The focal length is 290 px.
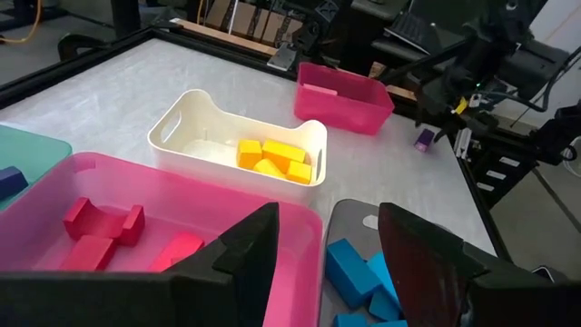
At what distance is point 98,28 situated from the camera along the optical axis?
2602mm

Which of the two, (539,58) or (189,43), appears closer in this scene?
(539,58)

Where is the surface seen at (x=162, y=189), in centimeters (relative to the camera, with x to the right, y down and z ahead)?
(-13.8, 2.4, 30.8)

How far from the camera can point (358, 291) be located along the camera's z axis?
0.292 metres

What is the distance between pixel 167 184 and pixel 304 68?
1.400ft

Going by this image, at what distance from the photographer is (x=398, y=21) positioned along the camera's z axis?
998 mm

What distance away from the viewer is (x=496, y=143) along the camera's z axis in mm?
664

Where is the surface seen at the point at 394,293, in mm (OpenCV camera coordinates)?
(105, 132, 303)

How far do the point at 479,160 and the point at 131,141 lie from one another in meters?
0.722

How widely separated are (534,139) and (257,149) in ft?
2.191

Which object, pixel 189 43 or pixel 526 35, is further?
pixel 189 43

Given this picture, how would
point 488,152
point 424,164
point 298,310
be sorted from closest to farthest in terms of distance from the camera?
point 298,310 → point 424,164 → point 488,152

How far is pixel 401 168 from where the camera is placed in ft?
1.734

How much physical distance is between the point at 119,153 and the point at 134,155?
19mm

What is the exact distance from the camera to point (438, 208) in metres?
0.468

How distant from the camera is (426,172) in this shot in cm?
54.0

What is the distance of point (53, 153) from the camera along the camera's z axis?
0.965ft

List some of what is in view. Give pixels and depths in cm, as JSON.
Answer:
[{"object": "blue blocks", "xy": [364, 278], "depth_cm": 30.1}]
